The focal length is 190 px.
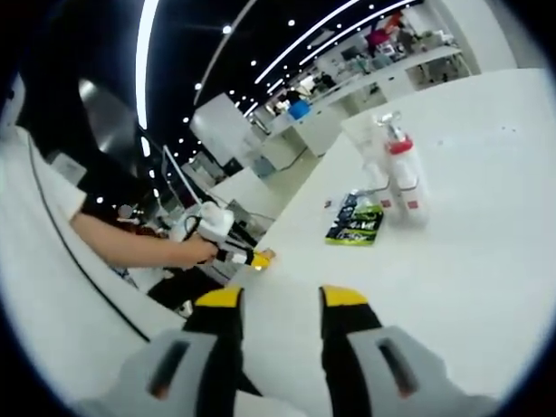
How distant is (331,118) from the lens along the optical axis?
93.65 inches

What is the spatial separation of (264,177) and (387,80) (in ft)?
11.020

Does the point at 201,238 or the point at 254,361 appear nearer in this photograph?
the point at 254,361

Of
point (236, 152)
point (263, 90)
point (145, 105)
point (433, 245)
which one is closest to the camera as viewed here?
point (433, 245)

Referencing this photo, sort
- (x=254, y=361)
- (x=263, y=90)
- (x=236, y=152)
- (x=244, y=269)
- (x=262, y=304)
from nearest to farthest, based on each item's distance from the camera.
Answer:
(x=254, y=361)
(x=262, y=304)
(x=244, y=269)
(x=236, y=152)
(x=263, y=90)

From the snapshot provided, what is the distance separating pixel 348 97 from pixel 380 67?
1.482 m

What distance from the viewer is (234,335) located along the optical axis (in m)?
0.065

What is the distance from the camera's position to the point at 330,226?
40.3 cm

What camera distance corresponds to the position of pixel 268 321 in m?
0.305

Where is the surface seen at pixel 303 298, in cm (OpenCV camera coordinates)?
(4.4, 15.6, 30.1)

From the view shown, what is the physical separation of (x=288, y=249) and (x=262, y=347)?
0.240m

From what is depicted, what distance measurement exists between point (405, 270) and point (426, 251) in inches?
1.62

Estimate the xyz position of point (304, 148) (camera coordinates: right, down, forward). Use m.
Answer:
(0.564, -1.269, 3.865)

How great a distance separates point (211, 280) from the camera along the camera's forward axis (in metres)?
1.647

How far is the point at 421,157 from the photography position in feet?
1.083

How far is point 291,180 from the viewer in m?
3.102

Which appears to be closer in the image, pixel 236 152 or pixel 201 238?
pixel 201 238

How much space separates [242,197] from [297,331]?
1849 millimetres

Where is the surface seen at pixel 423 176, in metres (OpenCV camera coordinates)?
(0.215, -0.046, 0.218)

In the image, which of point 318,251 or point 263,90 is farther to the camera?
point 263,90

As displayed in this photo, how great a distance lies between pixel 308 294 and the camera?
11.82 inches

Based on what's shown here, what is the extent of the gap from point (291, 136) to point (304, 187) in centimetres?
335.4

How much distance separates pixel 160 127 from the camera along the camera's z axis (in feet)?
11.589
